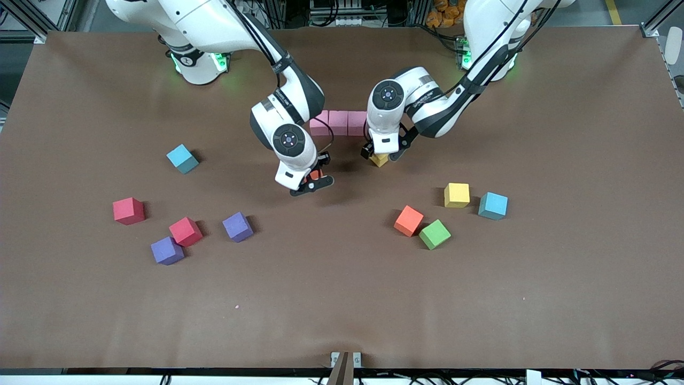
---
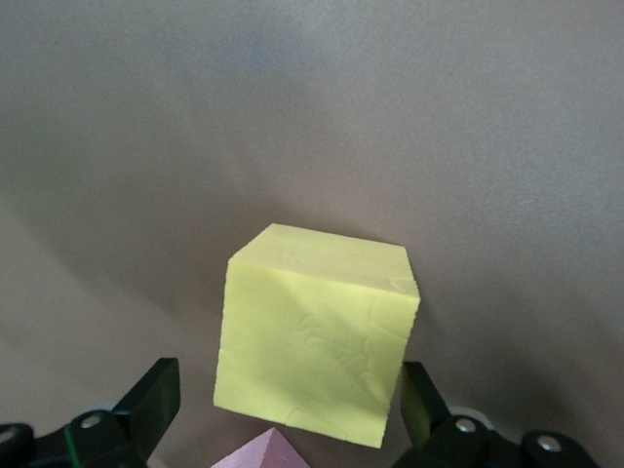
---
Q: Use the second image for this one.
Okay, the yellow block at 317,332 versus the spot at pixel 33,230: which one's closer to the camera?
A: The yellow block at 317,332
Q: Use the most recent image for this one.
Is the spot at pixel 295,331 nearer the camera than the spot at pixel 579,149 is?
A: Yes
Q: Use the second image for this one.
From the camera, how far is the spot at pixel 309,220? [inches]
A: 6.9 inches
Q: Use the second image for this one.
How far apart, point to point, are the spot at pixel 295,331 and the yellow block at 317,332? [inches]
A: 0.3 inches
